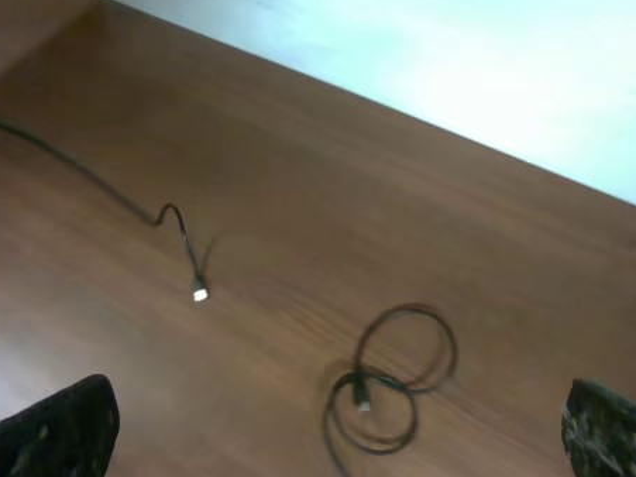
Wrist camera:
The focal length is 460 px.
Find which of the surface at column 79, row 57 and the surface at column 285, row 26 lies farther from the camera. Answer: the surface at column 79, row 57
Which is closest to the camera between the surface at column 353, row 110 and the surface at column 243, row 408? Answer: the surface at column 243, row 408
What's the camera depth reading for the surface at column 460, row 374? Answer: 57 cm
